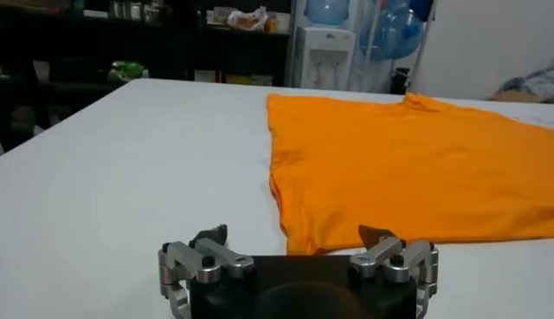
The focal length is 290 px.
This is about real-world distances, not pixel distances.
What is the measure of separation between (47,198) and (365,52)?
6.033 ft

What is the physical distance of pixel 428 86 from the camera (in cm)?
220.3

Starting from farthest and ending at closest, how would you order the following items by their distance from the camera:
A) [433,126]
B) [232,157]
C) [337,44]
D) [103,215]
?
1. [337,44]
2. [433,126]
3. [232,157]
4. [103,215]

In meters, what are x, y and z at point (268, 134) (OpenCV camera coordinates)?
(-0.015, -0.040, 0.433)

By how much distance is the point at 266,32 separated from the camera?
164.3 cm

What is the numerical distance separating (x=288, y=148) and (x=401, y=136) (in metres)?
0.199

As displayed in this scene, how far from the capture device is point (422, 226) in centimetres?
26.2

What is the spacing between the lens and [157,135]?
40.0 cm

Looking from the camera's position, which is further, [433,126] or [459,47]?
[459,47]

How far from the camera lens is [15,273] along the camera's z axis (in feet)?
0.639

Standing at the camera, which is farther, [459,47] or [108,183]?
[459,47]

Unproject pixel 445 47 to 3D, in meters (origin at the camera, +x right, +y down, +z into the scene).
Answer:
(1.229, -0.836, 2.075)

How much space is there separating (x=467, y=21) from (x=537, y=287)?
238.3cm

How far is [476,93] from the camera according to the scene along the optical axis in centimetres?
226.5

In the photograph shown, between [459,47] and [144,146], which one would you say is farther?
[459,47]

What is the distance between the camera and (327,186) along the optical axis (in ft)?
1.001

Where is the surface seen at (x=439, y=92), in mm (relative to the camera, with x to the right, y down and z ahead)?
(1273, -542, 2234)

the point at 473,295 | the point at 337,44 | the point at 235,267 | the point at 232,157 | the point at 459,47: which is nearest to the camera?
the point at 235,267

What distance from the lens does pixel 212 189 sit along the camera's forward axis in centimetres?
29.9

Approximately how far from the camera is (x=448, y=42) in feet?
6.770

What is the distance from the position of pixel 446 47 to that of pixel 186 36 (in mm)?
1872

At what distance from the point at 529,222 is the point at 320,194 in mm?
208

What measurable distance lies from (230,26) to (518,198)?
5.178ft
